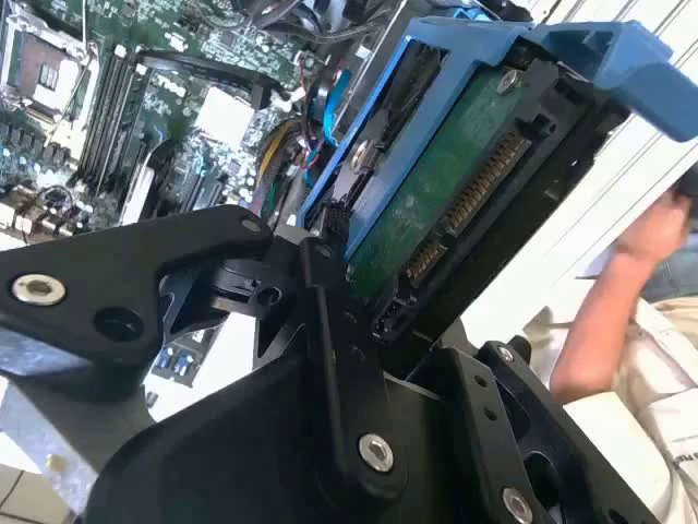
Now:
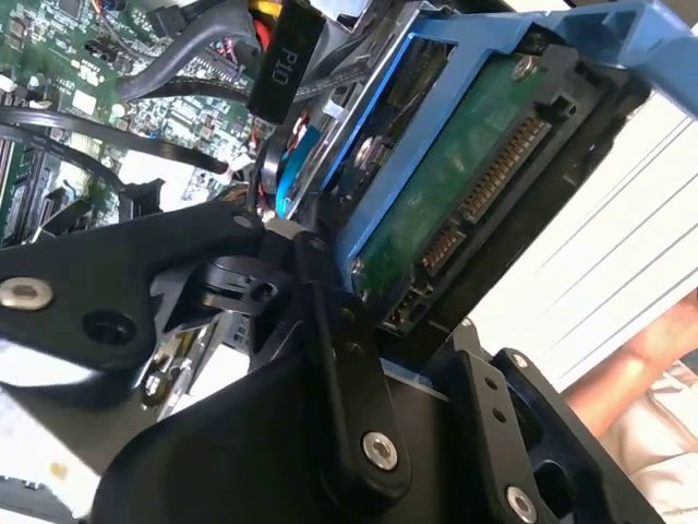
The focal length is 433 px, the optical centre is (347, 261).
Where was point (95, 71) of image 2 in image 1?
[182, 40]
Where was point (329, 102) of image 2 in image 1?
[361, 47]
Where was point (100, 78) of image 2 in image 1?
[185, 45]
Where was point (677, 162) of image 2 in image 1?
hidden
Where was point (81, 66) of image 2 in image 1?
[171, 37]
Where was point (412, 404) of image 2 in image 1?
on the gripper
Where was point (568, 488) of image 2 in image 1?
on the gripper
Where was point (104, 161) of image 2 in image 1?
[185, 110]
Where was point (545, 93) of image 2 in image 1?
moved
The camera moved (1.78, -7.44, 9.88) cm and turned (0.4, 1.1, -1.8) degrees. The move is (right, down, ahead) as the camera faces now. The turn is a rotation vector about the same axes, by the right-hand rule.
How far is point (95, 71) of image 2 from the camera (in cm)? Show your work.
In image 1: (182, 40)
Lens distortion: small
With the camera's turn undone = (182, 40) rotated by (-0.4, -1.1, 1.8) degrees = (180, 37)
Shift in x = 180 - 95 = 85 px
Pixels from centre = 180 - 347 = -167 px
Depth = (focal length · move right - pixels from centre · move ahead) / shift = (433 · 1.78 - (-167) · 9.88) / 85 = (770.74 - (-1649.96)) / 85 = 2420.7 / 85 = 28.5 cm
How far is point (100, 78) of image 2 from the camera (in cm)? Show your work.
In image 1: (185, 45)
Lens distortion: small
With the camera's turn undone = (185, 45) rotated by (-0.4, -1.1, 1.8) degrees = (183, 42)
Shift in x = 183 - 100 = 83 px
Pixels from centre = 183 - 347 = -164 px
Depth = (focal length · move right - pixels from centre · move ahead) / shift = (433 · 1.78 - (-164) · 9.88) / 83 = (770.74 - (-1620.32)) / 83 = 2391.06 / 83 = 28.8 cm
